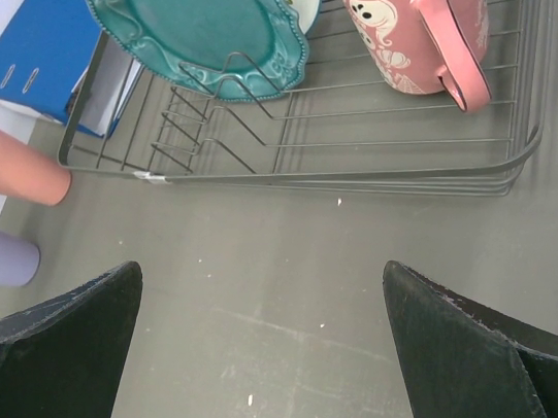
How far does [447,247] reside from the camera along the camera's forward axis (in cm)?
30.1

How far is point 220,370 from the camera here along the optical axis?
360 mm

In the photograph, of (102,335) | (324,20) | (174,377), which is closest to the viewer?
(102,335)

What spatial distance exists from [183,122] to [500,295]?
38.3cm

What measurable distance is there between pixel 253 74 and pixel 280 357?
0.270 metres

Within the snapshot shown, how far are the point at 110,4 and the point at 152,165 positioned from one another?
18.9cm

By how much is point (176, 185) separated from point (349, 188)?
20.9cm

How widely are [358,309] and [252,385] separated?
0.114 metres

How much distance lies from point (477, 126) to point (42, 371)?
1.074 feet

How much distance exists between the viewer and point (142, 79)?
1.855 ft

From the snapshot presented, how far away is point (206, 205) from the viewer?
0.431m

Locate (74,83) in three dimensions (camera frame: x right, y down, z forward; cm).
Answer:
(-26.0, -15.9, 50.8)

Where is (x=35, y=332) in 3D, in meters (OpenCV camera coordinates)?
(-0.051, 0.026, 0.082)

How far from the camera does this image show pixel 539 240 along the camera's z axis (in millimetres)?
274

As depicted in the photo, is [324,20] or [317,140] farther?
[324,20]

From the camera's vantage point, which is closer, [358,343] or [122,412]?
[358,343]

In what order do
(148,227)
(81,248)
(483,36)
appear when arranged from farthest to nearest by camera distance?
1. (81,248)
2. (148,227)
3. (483,36)

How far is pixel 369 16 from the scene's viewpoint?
0.261 m

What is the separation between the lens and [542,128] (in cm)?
26.1

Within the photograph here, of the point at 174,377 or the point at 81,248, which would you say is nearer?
the point at 174,377

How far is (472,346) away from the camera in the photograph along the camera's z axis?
8.6 cm

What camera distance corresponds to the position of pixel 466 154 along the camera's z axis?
31.5 cm

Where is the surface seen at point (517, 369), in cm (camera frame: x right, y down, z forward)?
(4.2, 2.8, 7.0)
